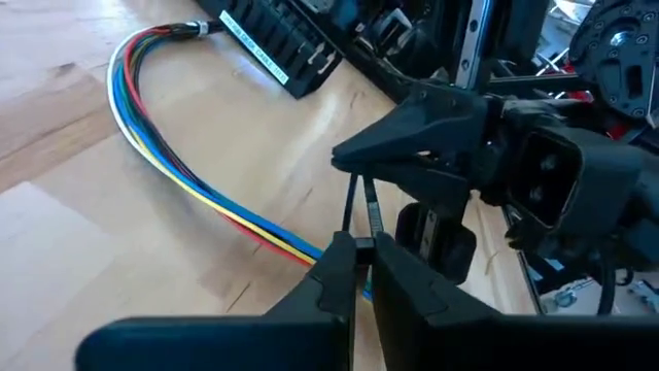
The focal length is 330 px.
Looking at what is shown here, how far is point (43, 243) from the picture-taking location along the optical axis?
5.06 inches

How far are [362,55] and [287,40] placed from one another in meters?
0.22

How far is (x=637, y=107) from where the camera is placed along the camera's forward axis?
208mm

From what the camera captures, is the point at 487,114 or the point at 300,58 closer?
the point at 487,114

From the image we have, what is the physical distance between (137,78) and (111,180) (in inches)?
3.15

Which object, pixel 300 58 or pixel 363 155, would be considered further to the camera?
pixel 300 58

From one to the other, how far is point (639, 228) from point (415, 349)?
0.19 metres

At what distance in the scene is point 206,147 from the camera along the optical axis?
0.691ft

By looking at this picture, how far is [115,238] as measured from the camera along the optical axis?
14.6 centimetres

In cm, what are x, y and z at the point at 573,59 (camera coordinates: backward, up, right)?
(-22.9, 9.0, 16.7)

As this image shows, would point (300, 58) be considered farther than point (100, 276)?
Yes

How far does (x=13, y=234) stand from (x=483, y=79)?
232 millimetres

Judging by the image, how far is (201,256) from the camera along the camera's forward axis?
16.5cm

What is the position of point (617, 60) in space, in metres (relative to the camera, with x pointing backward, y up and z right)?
(-0.212, 0.082, 0.183)

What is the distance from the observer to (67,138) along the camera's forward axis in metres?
0.16

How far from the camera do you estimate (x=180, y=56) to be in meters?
0.25

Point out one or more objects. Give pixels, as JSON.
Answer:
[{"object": "ziptie", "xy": [375, 211]}]

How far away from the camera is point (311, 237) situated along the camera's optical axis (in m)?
0.22
